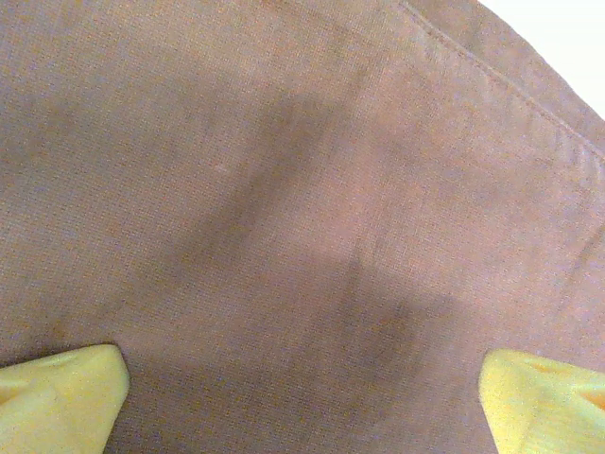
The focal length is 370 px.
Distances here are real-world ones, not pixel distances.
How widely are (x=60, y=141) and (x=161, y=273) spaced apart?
40 millimetres

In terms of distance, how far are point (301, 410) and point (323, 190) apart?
6.5cm

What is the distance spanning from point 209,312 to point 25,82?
0.070 metres

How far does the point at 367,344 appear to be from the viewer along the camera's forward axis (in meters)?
0.115

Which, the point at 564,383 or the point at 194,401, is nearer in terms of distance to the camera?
the point at 564,383

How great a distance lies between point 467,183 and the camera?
0.123 meters

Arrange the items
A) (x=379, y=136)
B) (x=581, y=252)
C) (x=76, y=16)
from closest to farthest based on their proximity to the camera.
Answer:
(x=76, y=16) < (x=379, y=136) < (x=581, y=252)

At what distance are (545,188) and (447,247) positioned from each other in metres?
0.047

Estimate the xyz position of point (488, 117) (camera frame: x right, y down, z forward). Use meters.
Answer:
(0.065, -0.038, 0.124)

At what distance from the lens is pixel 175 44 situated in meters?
0.094

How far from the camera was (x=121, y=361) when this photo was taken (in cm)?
9.6

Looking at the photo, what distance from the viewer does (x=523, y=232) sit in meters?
0.132

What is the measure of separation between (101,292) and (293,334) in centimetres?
5.2

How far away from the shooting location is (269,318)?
0.346 feet

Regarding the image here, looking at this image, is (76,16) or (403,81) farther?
(403,81)

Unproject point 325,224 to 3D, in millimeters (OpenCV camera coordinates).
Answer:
(9, -2, 109)

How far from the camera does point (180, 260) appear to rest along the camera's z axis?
97mm

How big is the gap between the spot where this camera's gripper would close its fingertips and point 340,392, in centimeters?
2.8

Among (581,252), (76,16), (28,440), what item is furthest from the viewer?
(581,252)

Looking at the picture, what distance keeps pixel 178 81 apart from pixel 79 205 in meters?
0.039

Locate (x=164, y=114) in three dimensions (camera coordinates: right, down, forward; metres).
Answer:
(-0.034, -0.029, 0.094)

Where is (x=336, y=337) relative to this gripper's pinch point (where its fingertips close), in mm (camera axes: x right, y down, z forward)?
(11, -2, 18)

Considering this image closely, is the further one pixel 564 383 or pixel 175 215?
pixel 175 215

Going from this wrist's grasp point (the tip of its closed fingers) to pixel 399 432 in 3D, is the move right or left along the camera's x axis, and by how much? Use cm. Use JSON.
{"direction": "right", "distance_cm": 3.3}

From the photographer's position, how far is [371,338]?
0.380 ft

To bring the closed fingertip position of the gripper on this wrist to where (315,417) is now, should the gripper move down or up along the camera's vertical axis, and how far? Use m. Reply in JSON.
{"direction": "down", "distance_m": 0.022}

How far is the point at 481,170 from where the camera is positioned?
125 mm
